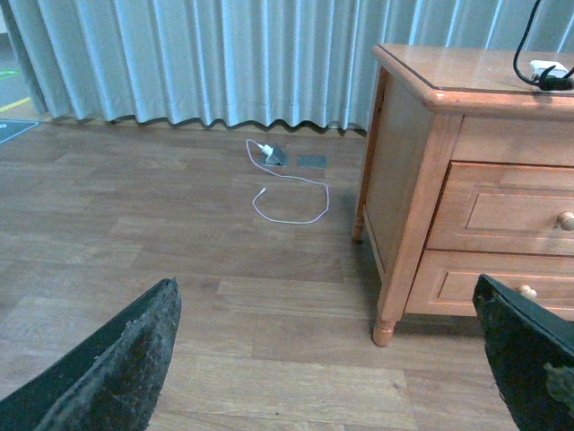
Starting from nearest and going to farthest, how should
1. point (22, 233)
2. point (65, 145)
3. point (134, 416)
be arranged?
point (134, 416) → point (22, 233) → point (65, 145)

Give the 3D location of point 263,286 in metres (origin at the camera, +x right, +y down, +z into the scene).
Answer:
(-0.058, 0.161, 0.876)

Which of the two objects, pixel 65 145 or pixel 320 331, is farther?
pixel 65 145

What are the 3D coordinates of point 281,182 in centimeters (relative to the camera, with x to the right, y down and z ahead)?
(-2.1, -14.2, 133.5)

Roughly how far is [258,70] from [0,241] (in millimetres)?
1177

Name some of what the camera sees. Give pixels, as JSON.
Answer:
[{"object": "thin white cable", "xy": [291, 222]}]

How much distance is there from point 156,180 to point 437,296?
1047mm

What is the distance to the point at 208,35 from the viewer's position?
60.24 inches

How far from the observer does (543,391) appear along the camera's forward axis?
74 mm

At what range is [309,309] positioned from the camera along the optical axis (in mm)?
816

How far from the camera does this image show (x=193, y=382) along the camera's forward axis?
65.3 cm

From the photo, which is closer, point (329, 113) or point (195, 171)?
point (195, 171)

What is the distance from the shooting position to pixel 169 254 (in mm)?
965

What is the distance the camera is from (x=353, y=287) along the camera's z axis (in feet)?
2.89

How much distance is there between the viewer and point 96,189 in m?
1.24

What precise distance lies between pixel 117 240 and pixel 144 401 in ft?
3.37

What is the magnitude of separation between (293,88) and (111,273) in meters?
1.15

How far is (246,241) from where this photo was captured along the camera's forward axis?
102.7cm
